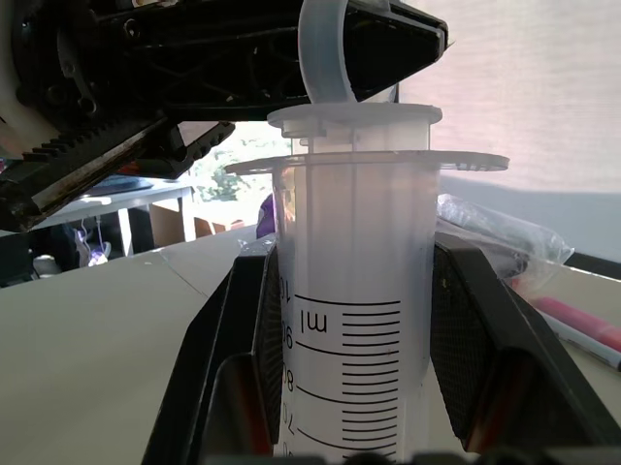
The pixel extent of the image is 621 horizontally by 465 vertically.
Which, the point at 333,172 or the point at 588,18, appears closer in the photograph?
the point at 333,172

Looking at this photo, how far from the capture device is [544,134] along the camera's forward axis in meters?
0.64

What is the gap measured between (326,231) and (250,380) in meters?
0.03

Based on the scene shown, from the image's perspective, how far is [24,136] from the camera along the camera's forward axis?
0.11 metres

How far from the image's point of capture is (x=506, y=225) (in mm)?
451

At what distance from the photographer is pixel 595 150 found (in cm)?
59.8

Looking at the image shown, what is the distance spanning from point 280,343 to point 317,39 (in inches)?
2.57

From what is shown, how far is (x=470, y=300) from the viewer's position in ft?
0.22

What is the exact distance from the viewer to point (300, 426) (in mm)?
88

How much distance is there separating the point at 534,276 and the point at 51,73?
472mm

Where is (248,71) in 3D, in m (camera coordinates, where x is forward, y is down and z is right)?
(0.091, -0.038, -0.013)

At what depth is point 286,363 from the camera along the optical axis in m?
0.09

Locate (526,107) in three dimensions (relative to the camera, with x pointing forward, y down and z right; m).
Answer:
(0.654, -0.217, 0.382)

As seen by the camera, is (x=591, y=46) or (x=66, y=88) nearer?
(x=66, y=88)

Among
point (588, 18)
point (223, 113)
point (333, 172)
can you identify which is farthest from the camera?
point (588, 18)

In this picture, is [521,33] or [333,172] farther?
[521,33]

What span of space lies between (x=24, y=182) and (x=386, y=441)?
0.319ft

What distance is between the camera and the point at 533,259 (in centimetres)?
42.3

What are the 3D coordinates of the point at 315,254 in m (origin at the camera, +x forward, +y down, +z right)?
(0.079, 0.004, 0.002)

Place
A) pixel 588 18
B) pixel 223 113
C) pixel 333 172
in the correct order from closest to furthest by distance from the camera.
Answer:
1. pixel 333 172
2. pixel 223 113
3. pixel 588 18

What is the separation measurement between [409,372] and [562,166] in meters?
0.71

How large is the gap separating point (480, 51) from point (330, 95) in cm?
75.2

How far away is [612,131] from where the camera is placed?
575mm
